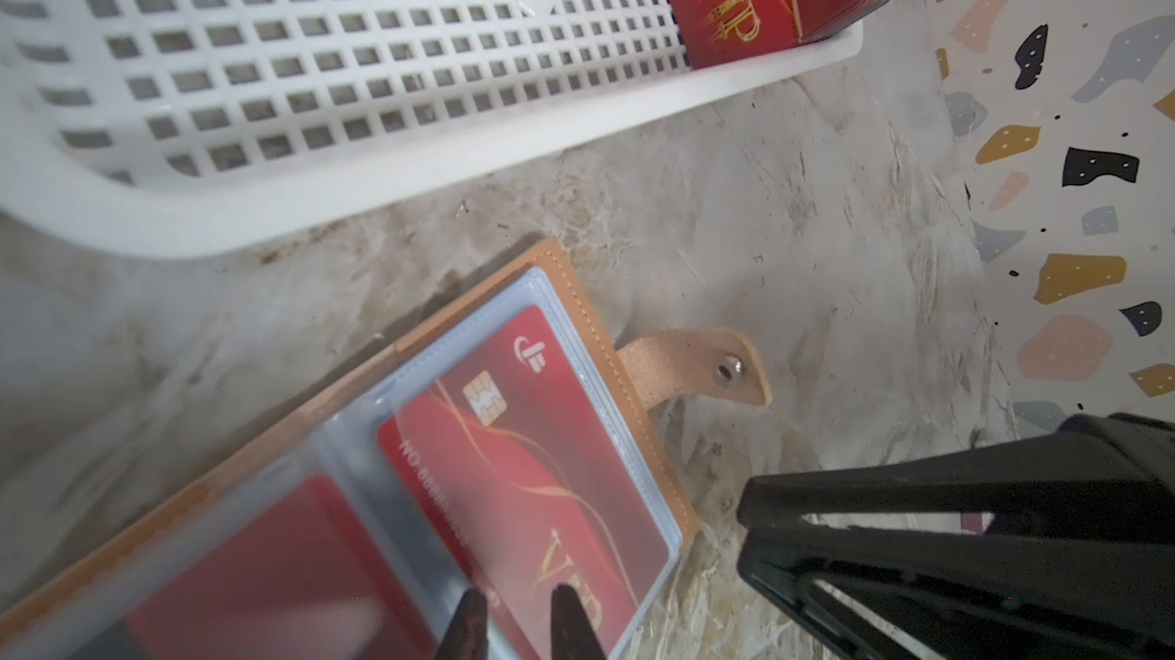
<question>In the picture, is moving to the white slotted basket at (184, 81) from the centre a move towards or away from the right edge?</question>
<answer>away from</answer>
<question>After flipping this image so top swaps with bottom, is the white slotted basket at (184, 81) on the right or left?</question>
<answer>left</answer>
